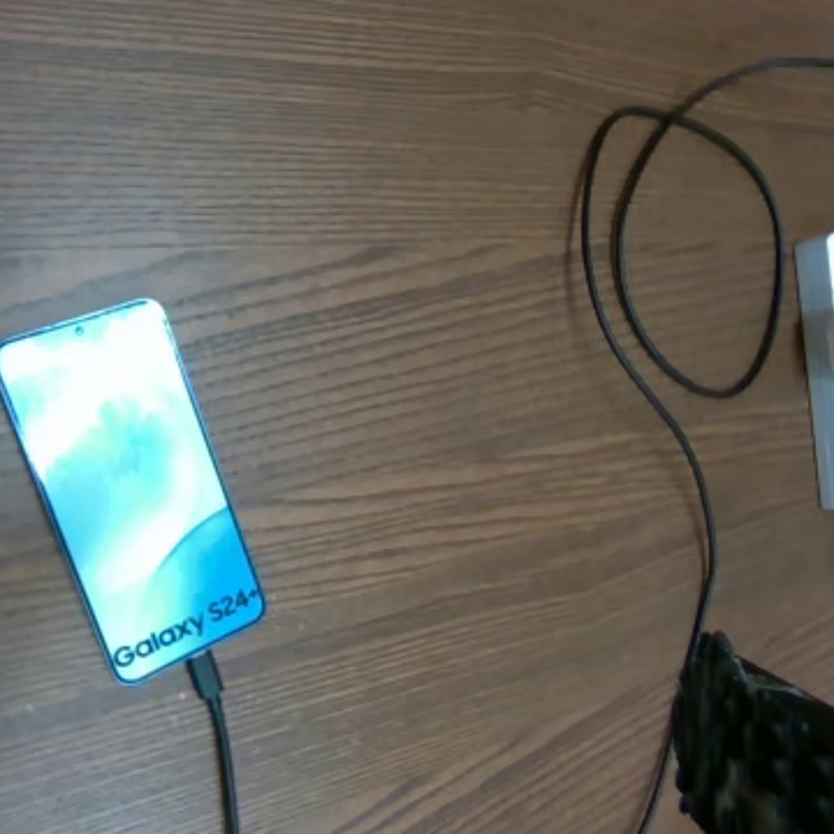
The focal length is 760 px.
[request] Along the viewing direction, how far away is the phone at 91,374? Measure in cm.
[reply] Somewhere near 32 centimeters.
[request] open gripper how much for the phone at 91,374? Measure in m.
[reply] I'd estimate 0.07 meters.
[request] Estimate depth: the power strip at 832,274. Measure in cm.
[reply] The camera is 53 centimeters from the power strip at 832,274.
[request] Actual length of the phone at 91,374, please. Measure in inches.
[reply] My estimate is 6 inches.
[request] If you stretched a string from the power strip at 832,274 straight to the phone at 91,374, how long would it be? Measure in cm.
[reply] Somewhere around 51 centimeters.
